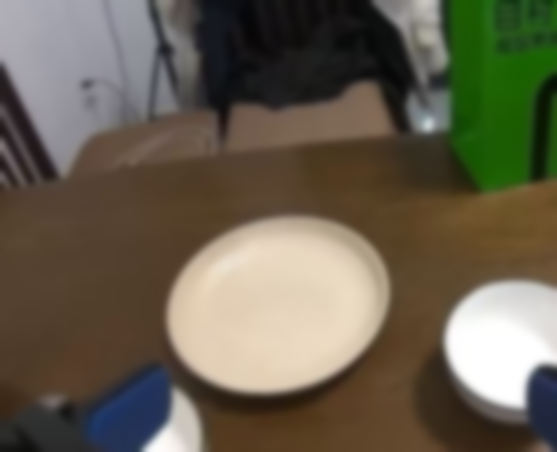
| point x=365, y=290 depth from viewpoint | 486 millimeters |
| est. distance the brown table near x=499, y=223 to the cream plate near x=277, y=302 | 235 millimeters |
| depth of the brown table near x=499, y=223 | 527 millimeters |
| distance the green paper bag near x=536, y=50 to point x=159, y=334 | 444 millimeters |
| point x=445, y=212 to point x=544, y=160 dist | 127 millimeters |
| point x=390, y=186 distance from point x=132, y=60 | 1408 millimeters |
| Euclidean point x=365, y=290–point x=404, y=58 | 953 millimeters |
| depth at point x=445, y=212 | 554 millimeters |
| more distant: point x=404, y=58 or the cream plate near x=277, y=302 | Point x=404, y=58 |
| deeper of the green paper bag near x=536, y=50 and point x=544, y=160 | Point x=544, y=160 |
